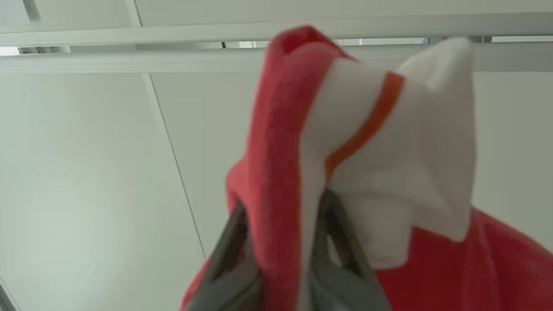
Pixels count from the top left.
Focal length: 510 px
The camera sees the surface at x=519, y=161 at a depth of 720 mm.
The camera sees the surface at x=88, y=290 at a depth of 1333 mm.
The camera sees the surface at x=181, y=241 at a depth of 1092 mm.
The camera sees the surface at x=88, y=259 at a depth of 1254 mm.
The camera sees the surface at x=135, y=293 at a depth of 1257 mm.
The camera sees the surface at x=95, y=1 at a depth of 844 mm.
